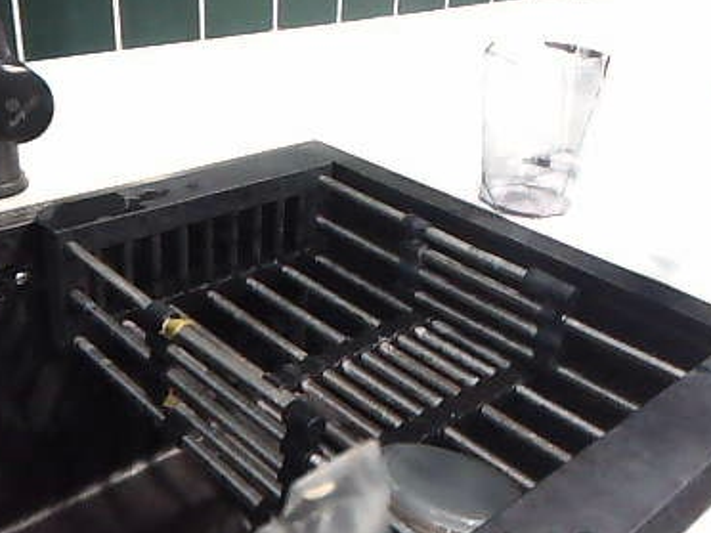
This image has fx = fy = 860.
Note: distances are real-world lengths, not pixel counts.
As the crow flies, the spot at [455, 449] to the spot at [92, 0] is 16.5 inches.
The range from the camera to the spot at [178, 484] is 23.9 inches.
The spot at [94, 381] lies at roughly 22.3 inches from the camera.
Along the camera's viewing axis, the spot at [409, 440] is 17.7 inches out.
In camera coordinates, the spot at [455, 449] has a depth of 18.1 inches.
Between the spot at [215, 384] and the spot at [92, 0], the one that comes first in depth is the spot at [215, 384].
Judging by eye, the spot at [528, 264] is 20.4 inches from the camera.
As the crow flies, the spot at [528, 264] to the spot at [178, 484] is 11.3 inches.
